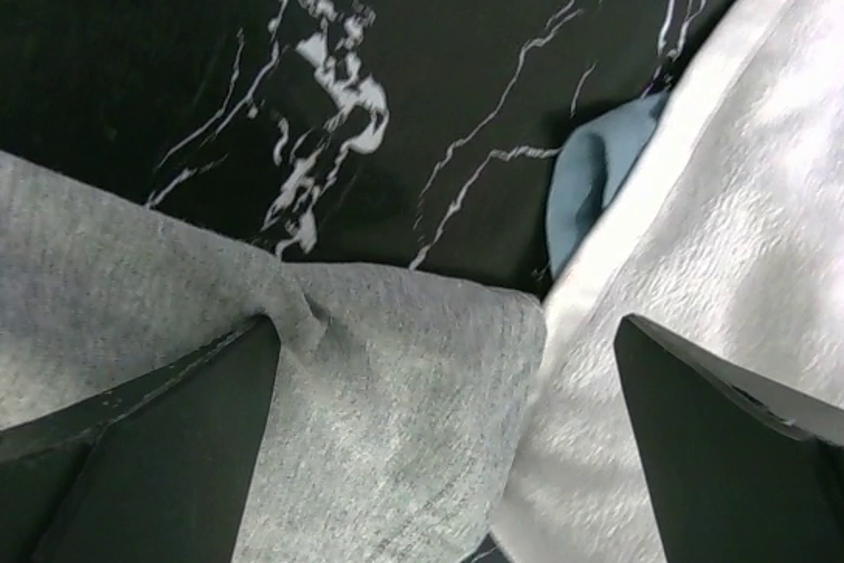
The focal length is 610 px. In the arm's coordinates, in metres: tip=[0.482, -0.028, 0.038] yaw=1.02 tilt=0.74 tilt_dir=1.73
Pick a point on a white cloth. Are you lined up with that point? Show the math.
White cloth: pixel (770, 230)
Where the gripper would land if it went straight down: (413, 307)
Offset right in the picture ≈ 0.107 m
Offset up in the picture ≈ 0.008 m
Picture right, in the arm's axes = (cos(yaw), sin(yaw)) = (cos(1.02), sin(1.02)) = (0.523, 0.852)
Picture up, in the arm's axes = (-sin(yaw), cos(yaw)) = (-0.852, 0.523)
Move = offset right × picture right + offset up × picture up = 0.107 × (0.523, 0.852) + 0.008 × (-0.852, 0.523) = (0.049, 0.095) m
Goal = tip + move = (0.482, -0.028) + (0.049, 0.095) = (0.531, 0.067) m
Distance to move = √(0.049² + 0.095²) = 0.107 m
Lined up (within 0.02 m)? 0.107 ≥ 0.02, so no
